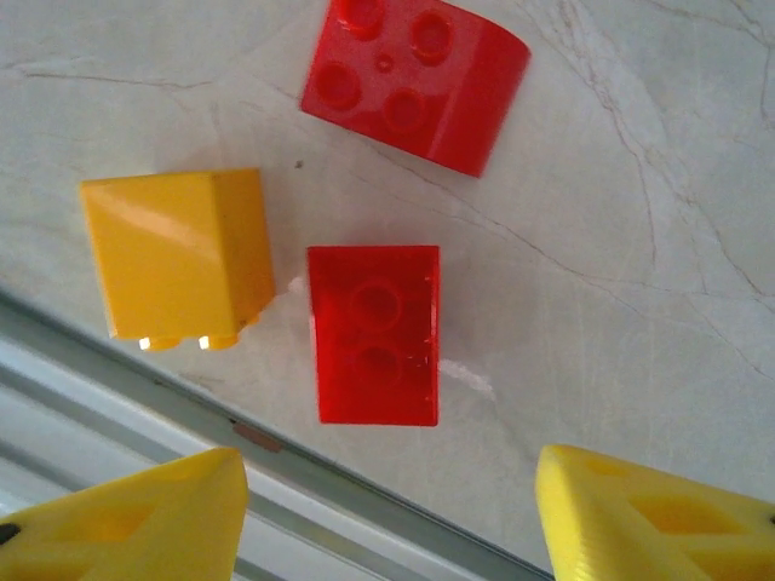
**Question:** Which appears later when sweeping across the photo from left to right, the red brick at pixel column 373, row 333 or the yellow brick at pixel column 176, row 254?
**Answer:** the red brick

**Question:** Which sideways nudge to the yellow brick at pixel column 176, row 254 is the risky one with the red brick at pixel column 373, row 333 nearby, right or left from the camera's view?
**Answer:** right

